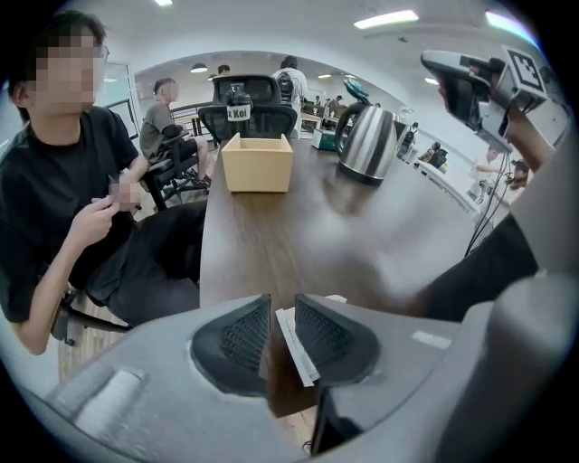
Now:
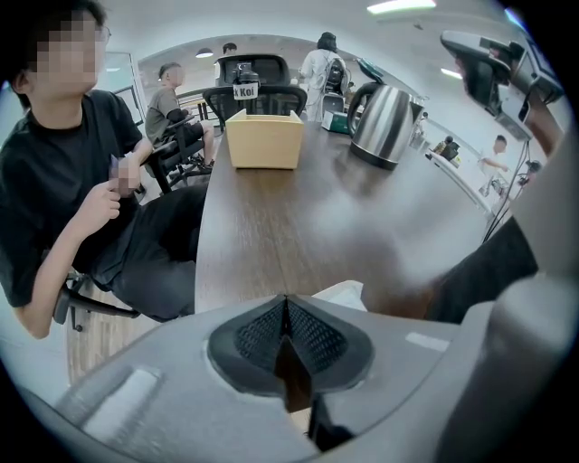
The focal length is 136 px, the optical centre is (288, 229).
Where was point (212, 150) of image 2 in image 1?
[205, 165]
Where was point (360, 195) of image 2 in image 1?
[347, 213]
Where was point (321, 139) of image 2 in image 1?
[311, 158]
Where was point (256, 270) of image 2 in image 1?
[254, 291]
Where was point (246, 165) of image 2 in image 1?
[241, 190]
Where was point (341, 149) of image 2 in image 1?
[329, 168]
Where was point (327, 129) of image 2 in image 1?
[317, 148]
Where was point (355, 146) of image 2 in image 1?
[342, 165]
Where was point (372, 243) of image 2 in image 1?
[359, 260]
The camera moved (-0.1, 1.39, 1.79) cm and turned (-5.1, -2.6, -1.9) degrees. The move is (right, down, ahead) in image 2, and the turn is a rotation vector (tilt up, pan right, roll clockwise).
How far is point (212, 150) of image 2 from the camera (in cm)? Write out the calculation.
Same point in image 1: (205, 165)
Lens distortion: too large to triangulate
Depth ≈ 118.8 cm
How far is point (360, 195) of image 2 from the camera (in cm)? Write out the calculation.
Same point in image 1: (347, 213)
Lens distortion: too large to triangulate
Depth ≈ 22.0 cm
